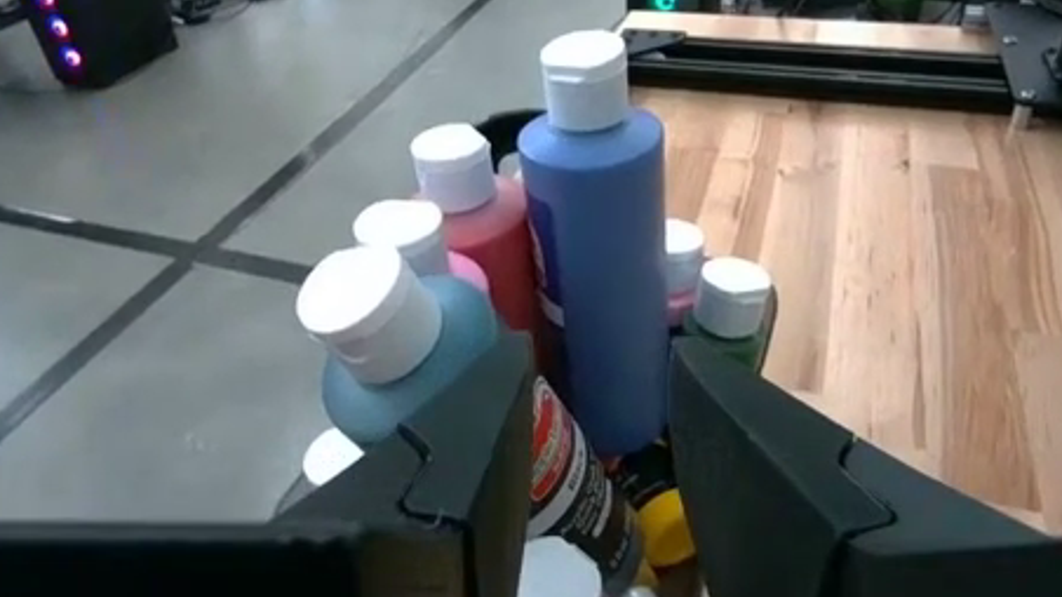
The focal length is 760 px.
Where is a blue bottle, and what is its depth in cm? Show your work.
Location: (593, 142)
Edge pixels: (535, 246), (662, 241)
Size in the image = sqrt((662 - 535)^2 + (246 - 241)^2) = 127 px
True size ≈ 4.4 cm
Depth = focal length * true size / size in the image = 760 * 4.4 / 127 = 26.3 cm
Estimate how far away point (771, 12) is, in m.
2.50
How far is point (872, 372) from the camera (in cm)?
38.9
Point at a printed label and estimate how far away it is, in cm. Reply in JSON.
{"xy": [579, 506], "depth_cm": 22.4}
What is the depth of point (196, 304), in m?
1.84
